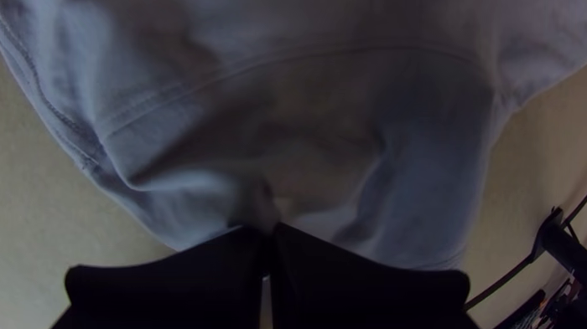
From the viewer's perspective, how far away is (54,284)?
0.132 m

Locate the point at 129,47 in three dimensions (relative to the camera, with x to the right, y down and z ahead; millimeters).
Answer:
(-60, -44, 89)

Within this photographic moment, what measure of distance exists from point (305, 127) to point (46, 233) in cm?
15.7

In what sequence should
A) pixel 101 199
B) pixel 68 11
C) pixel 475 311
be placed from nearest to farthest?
pixel 68 11 < pixel 101 199 < pixel 475 311

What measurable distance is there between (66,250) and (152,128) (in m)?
0.103

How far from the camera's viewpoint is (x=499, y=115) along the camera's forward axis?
0.433 ft

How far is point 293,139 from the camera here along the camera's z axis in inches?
4.52

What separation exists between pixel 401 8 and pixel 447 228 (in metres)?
0.117

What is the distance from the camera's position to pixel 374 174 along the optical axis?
0.421ft

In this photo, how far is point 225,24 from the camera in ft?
0.309

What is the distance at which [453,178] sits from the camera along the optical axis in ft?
0.438

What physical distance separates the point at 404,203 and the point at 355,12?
9.1 cm

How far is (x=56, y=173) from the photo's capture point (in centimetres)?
10.9

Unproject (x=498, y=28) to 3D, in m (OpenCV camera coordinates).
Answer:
(0.109, -0.068, 0.110)

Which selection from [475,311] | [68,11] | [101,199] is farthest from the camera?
[475,311]

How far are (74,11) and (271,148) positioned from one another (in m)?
0.100

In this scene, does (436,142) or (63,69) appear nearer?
(63,69)

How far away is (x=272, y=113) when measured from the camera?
11.0 centimetres

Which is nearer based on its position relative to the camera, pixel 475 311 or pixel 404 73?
pixel 404 73

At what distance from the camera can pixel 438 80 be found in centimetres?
11.6

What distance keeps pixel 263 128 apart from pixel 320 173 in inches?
1.21

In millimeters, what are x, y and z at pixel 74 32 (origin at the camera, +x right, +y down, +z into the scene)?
(-86, -52, 82)

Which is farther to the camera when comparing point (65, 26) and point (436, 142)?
point (436, 142)
